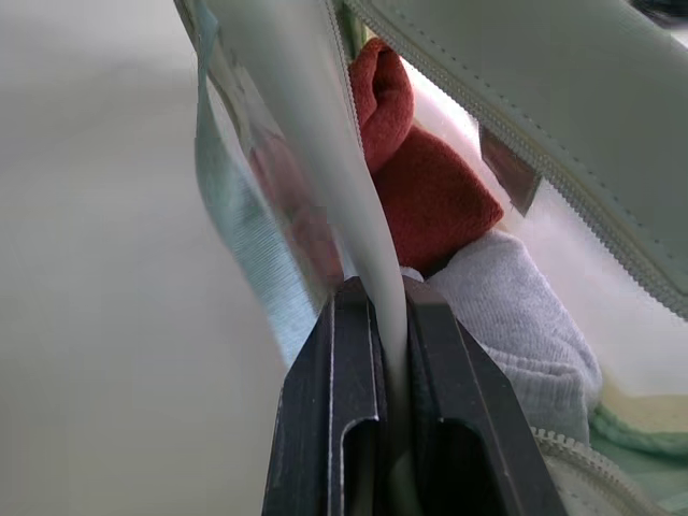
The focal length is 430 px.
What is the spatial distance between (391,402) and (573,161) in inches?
2.16

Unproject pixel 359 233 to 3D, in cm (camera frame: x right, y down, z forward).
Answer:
(0.4, -0.4, 6.9)

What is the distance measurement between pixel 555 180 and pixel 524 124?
0.040ft

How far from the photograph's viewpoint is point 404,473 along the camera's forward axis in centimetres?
6.3

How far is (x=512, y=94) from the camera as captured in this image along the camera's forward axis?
3.18 inches

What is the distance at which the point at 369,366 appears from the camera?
60 mm

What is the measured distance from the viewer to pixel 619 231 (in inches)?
2.95

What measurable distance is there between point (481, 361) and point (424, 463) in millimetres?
17

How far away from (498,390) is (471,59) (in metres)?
0.061

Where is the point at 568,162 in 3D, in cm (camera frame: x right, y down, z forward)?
(4.3, -1.7, 7.9)

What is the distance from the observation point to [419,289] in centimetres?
7.3

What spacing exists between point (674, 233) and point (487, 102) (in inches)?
1.56

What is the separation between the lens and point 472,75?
8.1 cm

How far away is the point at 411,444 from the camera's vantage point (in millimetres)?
64

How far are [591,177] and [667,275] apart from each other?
0.068ft

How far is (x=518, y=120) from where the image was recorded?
0.265ft

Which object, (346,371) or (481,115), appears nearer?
(346,371)

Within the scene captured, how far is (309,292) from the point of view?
0.354 ft

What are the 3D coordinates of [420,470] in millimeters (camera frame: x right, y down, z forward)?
(12, 31, 61)
